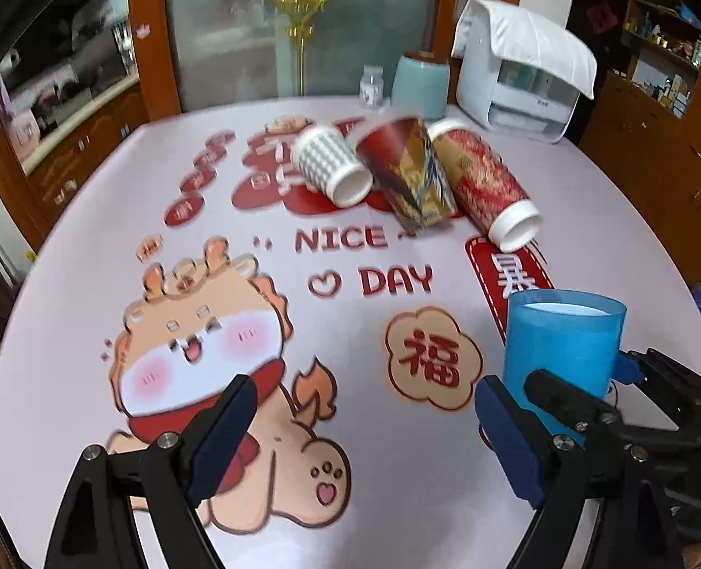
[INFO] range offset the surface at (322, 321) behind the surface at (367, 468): 3 inches
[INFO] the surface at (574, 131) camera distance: 62 inches
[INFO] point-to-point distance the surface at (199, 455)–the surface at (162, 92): 31 inches
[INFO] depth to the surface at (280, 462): 7 inches
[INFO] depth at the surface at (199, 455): 3 inches
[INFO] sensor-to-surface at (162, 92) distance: 20 inches
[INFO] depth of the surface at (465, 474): 7 inches
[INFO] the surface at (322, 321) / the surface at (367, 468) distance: 5 inches
